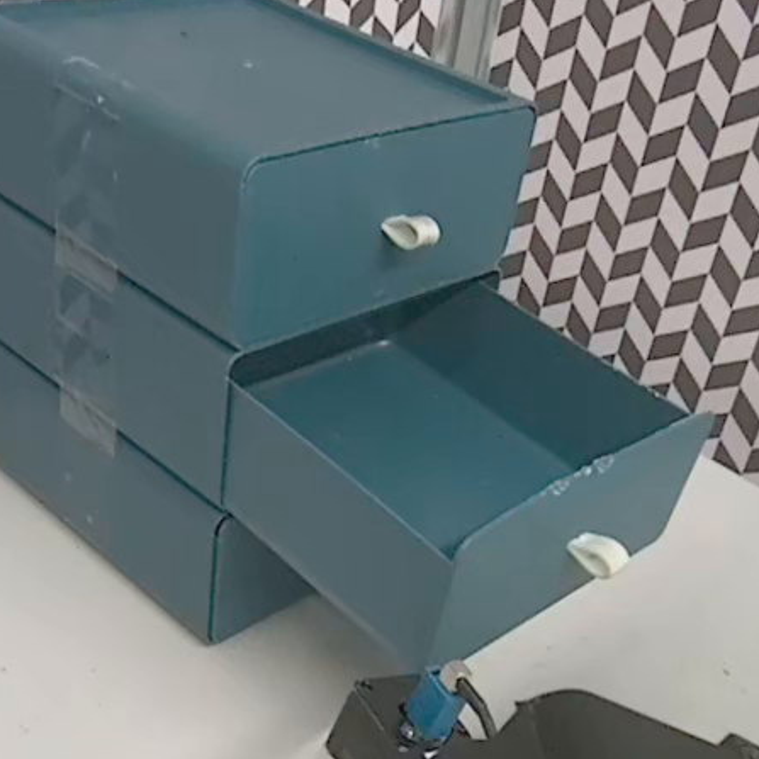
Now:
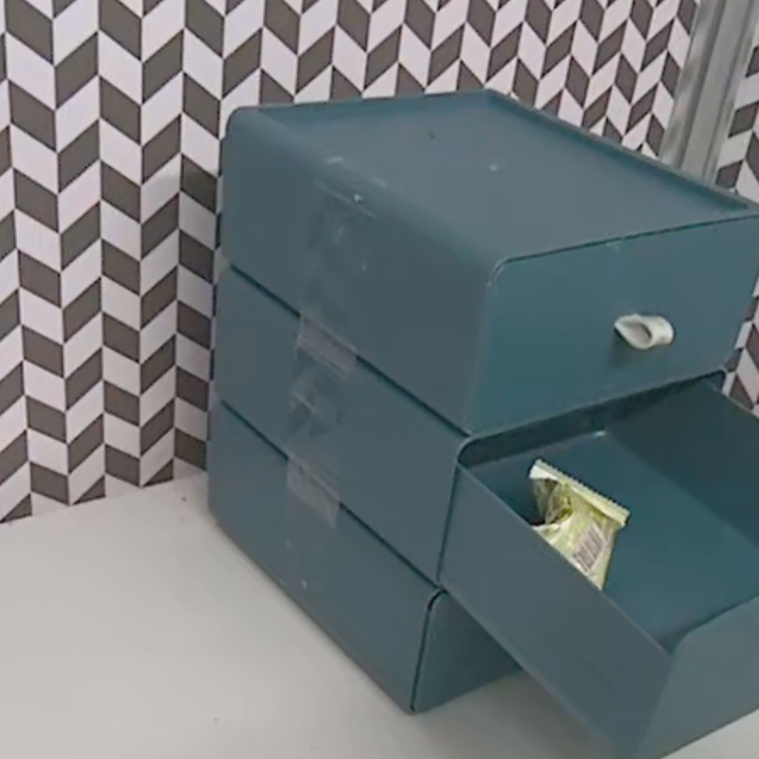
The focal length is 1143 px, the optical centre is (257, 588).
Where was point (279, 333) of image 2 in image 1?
[37, 253]
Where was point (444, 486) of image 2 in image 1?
[218, 405]
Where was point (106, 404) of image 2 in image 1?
out of view
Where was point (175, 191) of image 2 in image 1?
out of view
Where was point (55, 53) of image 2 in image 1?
out of view
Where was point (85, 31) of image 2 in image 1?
out of view
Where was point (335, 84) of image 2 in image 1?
out of view
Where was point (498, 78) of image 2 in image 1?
out of view
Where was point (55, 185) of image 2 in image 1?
out of view
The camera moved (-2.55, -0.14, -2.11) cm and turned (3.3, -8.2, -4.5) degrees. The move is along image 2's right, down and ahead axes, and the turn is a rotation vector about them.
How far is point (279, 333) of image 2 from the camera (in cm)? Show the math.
Same point in image 1: (37, 253)
Lens distortion: small, but non-square pixels can throw off triangulation
Estimated depth ≈ 59.1 cm
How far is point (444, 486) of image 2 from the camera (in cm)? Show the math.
Same point in image 1: (218, 405)
Lens distortion: small, but non-square pixels can throw off triangulation
Estimated depth ≈ 51.9 cm
